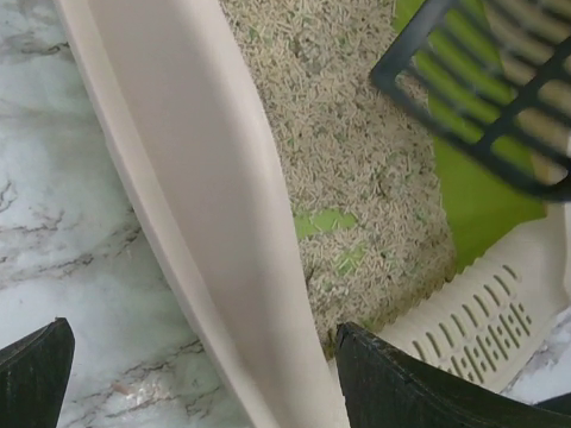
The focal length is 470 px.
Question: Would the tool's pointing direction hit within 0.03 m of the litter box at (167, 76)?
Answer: No.

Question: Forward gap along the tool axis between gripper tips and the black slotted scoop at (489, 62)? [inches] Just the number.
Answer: 5.1

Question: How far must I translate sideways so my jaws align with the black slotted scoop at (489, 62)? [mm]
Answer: right by 130

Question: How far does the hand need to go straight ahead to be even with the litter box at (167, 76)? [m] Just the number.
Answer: 0.092

